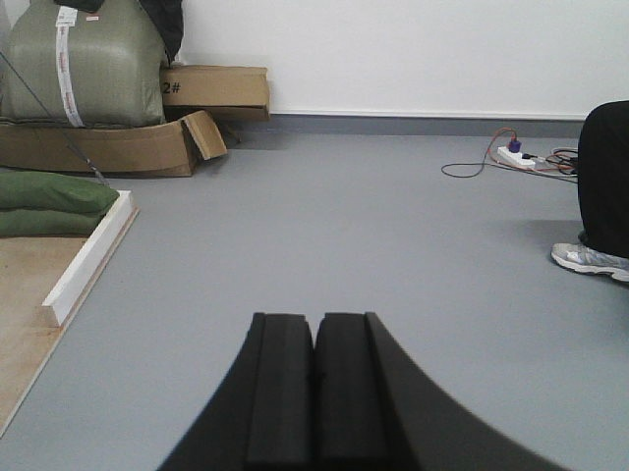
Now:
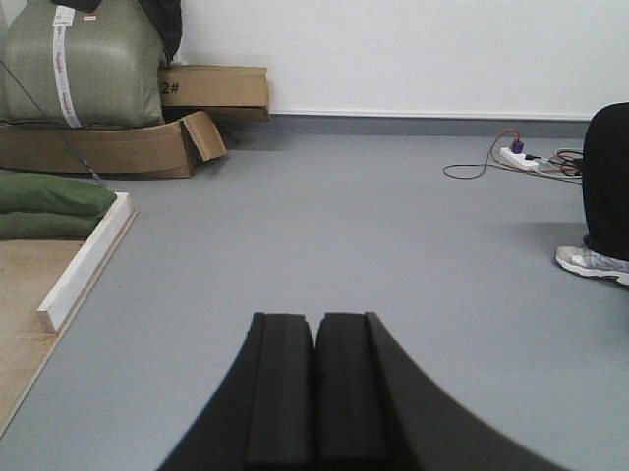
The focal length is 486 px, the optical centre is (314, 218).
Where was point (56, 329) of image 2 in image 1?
[60, 323]
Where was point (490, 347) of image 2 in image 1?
[487, 342]
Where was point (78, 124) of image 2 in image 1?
[80, 123]
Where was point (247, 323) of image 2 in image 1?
[247, 321]
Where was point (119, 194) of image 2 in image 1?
[121, 192]
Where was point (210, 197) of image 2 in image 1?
[211, 196]
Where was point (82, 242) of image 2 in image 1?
[84, 239]
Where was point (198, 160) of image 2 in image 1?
[198, 159]
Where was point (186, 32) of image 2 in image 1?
[187, 33]
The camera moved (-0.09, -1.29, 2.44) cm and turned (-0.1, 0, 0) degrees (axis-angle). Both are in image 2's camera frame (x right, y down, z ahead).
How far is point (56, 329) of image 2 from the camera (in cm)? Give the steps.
Same point in image 1: (60, 323)
Lens distortion: small
With the camera's turn undone = (60, 323) rotated by (0.1, 0, 0) degrees = (60, 322)
Shift in y = 322 - 329 = -7 px, too small to triangulate
Depth ≈ 134.8 cm
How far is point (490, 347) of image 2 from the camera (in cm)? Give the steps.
Same point in image 1: (487, 342)
Lens distortion: small
With the camera's turn undone = (487, 342) rotated by (0.1, 0, 0) degrees = (487, 341)
Shift in y = 341 - 347 = -6 px, too small to triangulate
Depth ≈ 135.8 cm
